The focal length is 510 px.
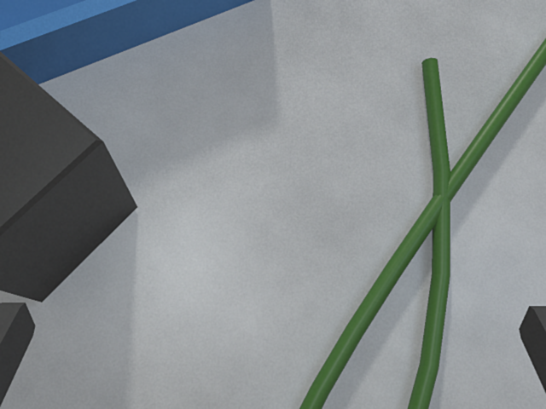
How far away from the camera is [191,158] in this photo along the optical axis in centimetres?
19.9

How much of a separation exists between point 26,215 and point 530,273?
0.598 feet

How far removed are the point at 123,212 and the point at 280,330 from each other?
0.07 m

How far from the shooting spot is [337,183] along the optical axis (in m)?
0.20

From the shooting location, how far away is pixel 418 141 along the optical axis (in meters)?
0.21

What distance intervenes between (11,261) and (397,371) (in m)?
0.13

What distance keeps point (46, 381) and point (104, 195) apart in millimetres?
69

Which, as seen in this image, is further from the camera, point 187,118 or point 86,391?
point 187,118

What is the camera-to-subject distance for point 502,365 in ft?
0.62

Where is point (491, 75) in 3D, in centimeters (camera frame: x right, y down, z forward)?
(9.8, -5.8, 22.6)

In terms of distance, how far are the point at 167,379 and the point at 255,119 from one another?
0.10 metres

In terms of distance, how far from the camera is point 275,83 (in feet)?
0.70

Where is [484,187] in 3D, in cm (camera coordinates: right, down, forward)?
(8.8, -0.7, 21.0)

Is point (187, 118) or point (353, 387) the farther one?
point (187, 118)

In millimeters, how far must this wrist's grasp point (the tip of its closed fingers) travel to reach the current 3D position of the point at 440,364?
116

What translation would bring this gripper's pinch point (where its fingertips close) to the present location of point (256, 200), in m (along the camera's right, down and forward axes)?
(-0.007, -0.023, 0.101)

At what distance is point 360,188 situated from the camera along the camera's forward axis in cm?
20.4

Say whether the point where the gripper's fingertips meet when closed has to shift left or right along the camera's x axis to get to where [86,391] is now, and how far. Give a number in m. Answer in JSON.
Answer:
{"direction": "left", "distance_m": 0.064}

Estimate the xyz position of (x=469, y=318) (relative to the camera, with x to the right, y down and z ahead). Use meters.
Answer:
(0.075, 0.044, 0.194)

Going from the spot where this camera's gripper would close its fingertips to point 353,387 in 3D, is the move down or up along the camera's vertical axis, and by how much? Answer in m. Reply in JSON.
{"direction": "down", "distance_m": 0.044}

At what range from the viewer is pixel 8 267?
0.14 metres

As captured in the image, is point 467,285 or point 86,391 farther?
point 467,285

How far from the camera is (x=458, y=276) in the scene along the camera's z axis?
0.20 meters

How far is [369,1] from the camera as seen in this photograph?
0.23 metres

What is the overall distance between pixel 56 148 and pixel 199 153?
0.253 feet
